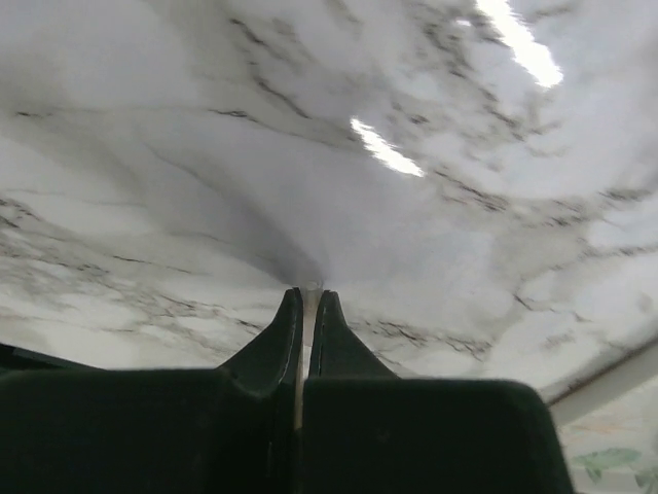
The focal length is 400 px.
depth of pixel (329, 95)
10.6 centimeters.
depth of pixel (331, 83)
10.4 centimeters.
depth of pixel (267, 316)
16.9 centimeters.
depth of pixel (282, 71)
10.1 centimeters.
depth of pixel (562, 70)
10.7 centimeters.
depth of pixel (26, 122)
10.3 centimeters.
